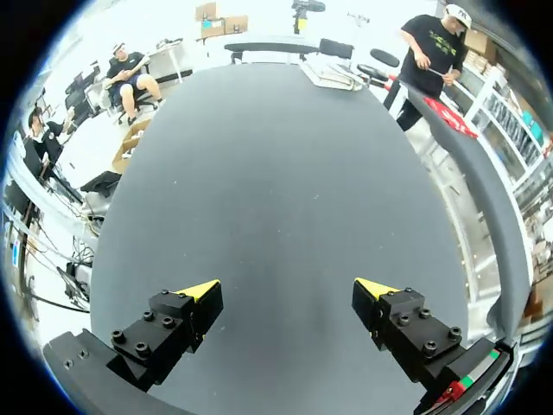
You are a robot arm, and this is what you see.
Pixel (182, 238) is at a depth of 213mm.
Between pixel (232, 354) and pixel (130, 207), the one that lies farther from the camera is pixel (130, 207).
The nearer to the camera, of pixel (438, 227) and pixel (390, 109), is pixel (438, 227).
